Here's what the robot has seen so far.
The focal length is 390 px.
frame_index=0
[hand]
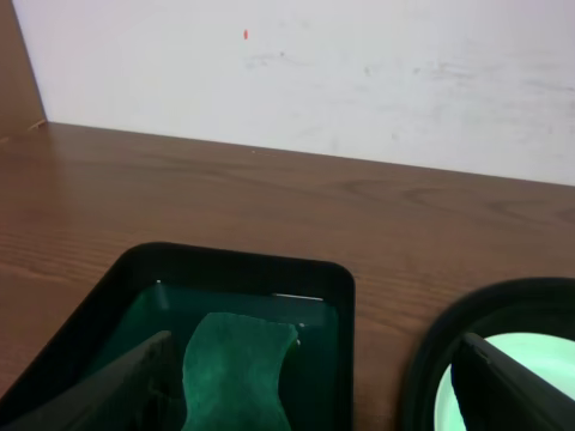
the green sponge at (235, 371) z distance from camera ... 24.2 cm
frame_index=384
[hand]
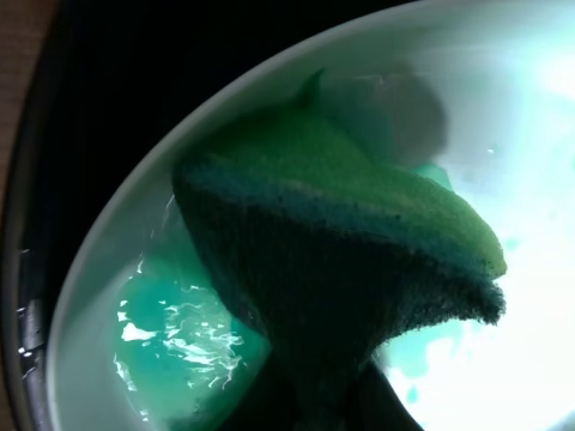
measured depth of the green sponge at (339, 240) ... 7.4 cm
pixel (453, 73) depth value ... 8.2 cm
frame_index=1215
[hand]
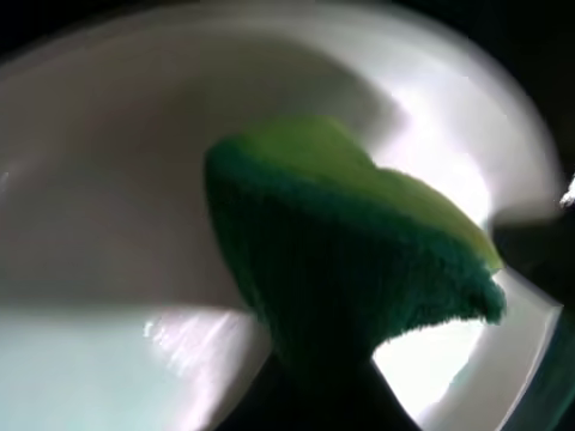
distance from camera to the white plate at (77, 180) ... 8.3 cm
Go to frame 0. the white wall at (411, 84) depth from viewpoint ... 54.5 cm
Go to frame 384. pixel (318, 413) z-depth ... 7.0 cm
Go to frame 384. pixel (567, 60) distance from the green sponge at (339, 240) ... 6.6 cm
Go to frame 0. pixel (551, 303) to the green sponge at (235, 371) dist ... 28.1 cm
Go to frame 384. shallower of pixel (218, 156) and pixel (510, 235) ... pixel (218, 156)
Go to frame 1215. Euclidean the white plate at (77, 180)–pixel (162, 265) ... 2.6 cm
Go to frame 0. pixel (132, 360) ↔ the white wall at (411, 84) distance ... 55.6 cm
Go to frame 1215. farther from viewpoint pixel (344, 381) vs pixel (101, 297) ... pixel (101, 297)
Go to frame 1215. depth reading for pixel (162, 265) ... 9.5 cm
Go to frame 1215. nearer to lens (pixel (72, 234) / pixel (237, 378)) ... pixel (72, 234)
